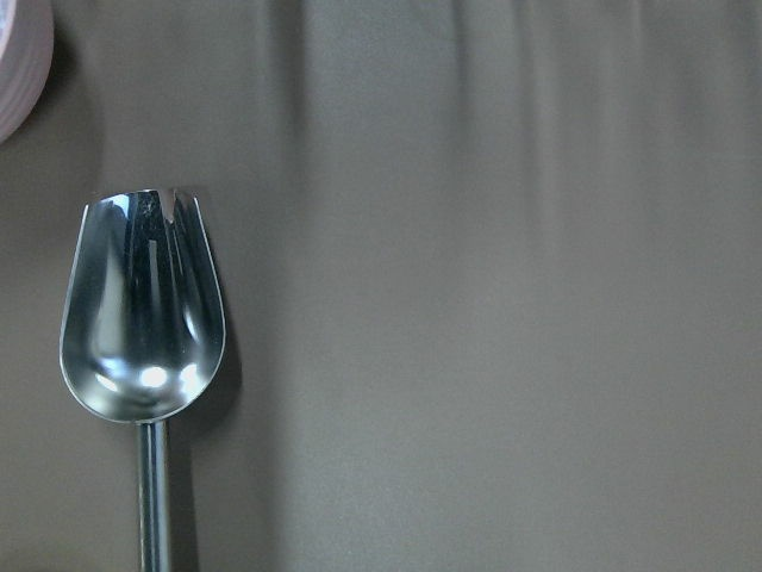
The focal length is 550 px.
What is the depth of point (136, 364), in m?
0.33
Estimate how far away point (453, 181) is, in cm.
37.5
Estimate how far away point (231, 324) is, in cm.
37.0
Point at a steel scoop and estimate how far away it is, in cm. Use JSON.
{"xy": [144, 321], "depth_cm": 34.0}
